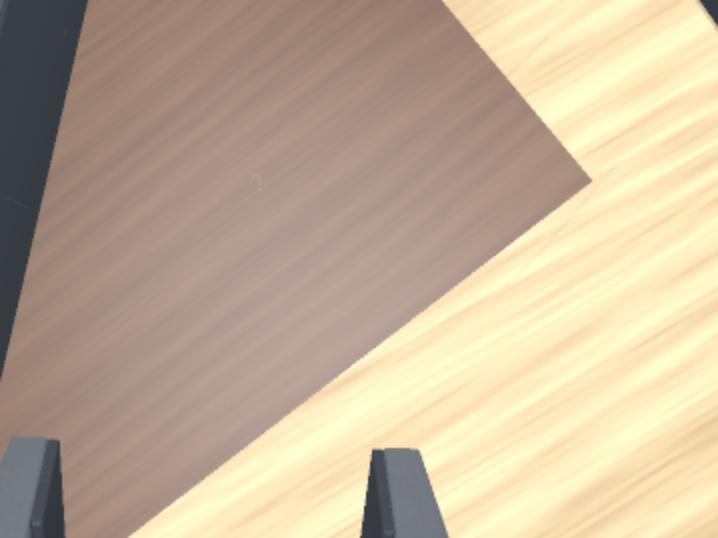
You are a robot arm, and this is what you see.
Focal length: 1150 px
Range to pixel (x=263, y=389)? [m] Leave out the unit.
0.273
How far away from the viewer does pixel (x=655, y=237) sit? [m] Leave out the unit.
0.284
What depth would a depth sensor at the camera report for pixel (x=571, y=105)? [m] Leave out the unit.
0.289
